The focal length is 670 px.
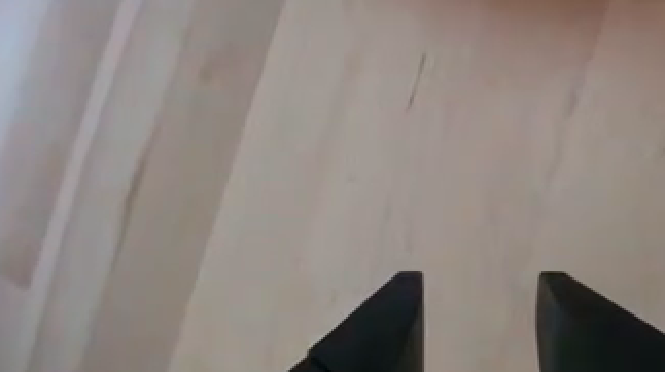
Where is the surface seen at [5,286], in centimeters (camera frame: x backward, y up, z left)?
(-36.4, -5.2, 16.6)

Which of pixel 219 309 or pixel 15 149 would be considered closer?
pixel 219 309

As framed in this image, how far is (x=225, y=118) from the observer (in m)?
0.32

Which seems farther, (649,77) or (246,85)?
(246,85)

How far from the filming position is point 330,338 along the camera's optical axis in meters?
0.08

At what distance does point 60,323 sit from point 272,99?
155 millimetres

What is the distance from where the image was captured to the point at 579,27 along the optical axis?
0.838ft

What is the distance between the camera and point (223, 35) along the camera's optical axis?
0.33m

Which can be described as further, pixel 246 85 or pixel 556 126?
pixel 246 85

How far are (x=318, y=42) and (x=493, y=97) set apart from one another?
86mm

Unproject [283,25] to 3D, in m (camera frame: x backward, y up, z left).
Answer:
(-0.314, 0.074, 0.022)

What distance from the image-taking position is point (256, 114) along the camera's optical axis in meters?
0.31

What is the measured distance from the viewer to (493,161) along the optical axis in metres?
0.26

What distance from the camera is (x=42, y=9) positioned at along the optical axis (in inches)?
14.92

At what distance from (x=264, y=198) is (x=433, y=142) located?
0.269ft

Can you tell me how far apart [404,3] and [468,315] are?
0.447ft

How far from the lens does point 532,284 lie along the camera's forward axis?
0.825ft

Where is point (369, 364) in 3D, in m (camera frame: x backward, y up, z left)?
(-0.072, -0.019, -0.004)

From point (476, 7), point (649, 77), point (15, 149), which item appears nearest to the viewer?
point (649, 77)

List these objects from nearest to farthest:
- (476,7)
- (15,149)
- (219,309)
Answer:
(476,7) → (219,309) → (15,149)

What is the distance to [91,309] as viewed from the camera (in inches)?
13.35

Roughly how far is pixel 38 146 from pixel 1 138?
2.7 cm

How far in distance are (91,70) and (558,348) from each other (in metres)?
0.32
